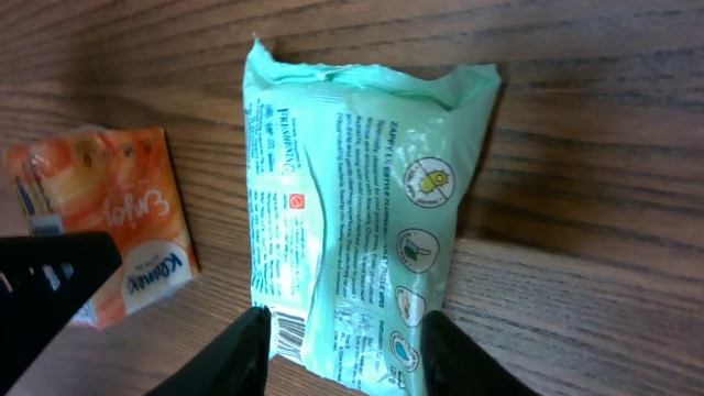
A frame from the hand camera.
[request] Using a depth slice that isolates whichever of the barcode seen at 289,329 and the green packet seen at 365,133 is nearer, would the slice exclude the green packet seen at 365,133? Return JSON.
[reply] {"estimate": "no"}
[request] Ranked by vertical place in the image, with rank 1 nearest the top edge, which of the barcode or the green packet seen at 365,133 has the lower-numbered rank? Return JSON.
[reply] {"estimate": "the green packet"}
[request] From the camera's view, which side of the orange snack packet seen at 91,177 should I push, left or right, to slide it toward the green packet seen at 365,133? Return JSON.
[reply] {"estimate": "left"}
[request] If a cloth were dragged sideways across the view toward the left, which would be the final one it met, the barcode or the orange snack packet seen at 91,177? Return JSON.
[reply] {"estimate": "the orange snack packet"}
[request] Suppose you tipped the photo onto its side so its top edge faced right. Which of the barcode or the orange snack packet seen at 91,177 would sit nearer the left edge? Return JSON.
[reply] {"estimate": "the barcode"}
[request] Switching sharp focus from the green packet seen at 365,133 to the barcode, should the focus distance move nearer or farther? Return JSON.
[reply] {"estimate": "farther"}
